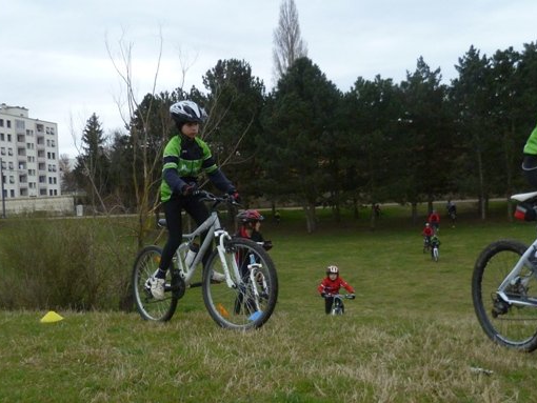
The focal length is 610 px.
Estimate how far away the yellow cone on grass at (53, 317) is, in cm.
695.7
